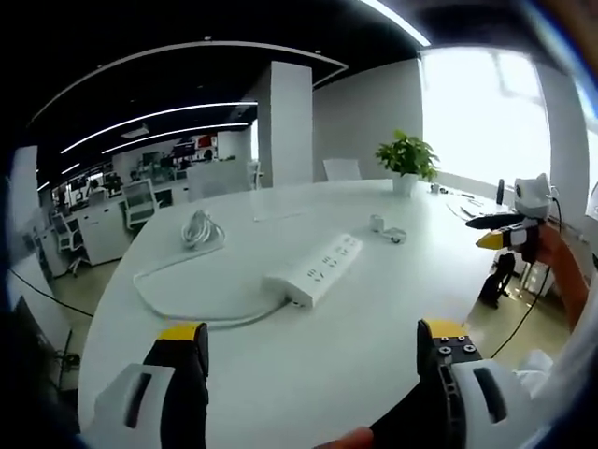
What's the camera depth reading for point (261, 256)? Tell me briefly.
16.0 in.

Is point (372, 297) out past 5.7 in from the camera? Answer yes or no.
Yes.

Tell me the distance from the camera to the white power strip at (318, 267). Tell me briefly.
Roughly 12.4 in from the viewpoint.

